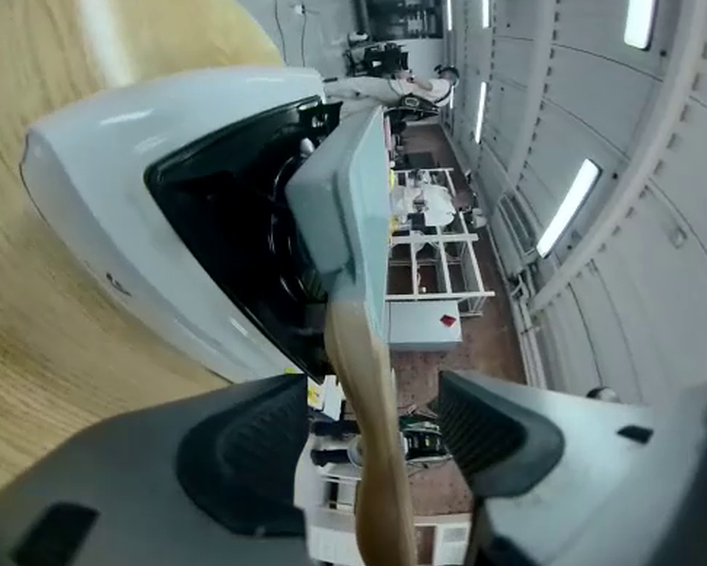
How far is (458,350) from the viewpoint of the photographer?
2.60 m

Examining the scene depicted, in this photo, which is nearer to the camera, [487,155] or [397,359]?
[397,359]

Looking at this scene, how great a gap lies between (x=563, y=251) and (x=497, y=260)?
1.15 metres

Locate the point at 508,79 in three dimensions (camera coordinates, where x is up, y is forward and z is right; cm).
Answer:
(333.1, 220.2, 247.6)

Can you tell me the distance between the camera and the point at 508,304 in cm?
272.9

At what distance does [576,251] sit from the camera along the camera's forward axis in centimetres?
154.0

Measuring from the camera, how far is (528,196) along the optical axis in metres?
2.57

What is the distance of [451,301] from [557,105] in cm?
279.1

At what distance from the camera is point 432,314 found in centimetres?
242.5

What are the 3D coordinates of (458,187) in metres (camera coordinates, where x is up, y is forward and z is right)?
(1.906, 3.840, 2.085)

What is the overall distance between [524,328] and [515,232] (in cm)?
137.4

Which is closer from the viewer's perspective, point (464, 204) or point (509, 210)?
point (464, 204)

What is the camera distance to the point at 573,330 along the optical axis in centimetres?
174.9

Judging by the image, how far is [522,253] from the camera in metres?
2.45

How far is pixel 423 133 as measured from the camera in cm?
484.9

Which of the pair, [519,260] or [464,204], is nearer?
[464,204]

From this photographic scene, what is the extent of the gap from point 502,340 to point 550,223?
5.256ft

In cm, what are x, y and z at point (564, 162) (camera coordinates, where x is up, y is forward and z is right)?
(136.7, 165.0, 243.1)

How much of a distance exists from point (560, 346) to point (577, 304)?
59.9cm

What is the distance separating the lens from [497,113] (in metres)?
2.86

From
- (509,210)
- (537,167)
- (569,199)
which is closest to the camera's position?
(569,199)

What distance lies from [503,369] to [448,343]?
901mm

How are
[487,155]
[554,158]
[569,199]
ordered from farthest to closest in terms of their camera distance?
[487,155] → [554,158] → [569,199]
